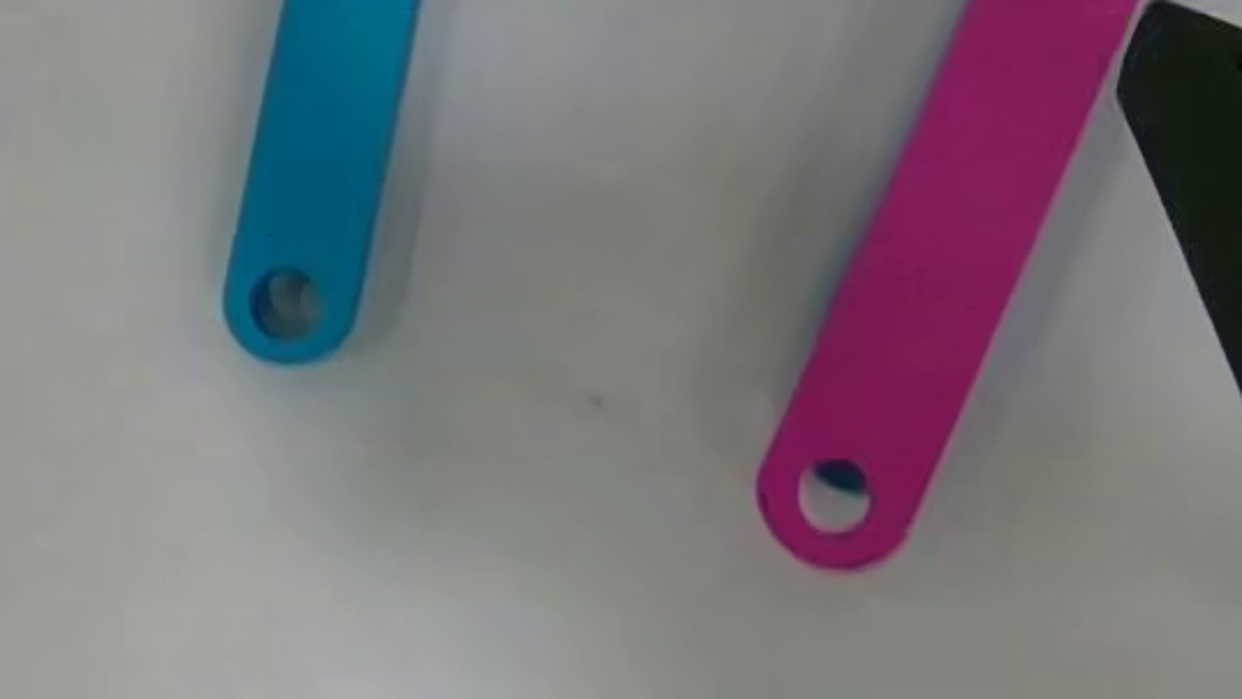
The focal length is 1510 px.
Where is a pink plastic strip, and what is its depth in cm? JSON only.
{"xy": [910, 329], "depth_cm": 19.3}
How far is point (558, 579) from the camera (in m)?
0.202
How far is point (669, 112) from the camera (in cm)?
21.1
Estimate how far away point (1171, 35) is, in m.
0.116
